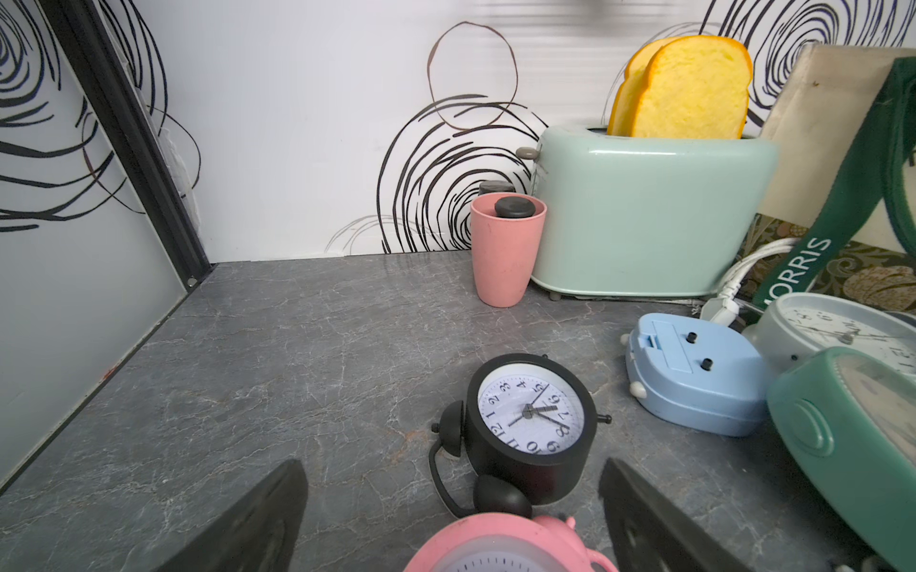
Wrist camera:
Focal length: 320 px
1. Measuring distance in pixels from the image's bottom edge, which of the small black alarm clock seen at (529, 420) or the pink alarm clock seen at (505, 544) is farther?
the small black alarm clock
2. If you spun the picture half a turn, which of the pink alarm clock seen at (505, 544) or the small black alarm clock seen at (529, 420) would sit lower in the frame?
the small black alarm clock
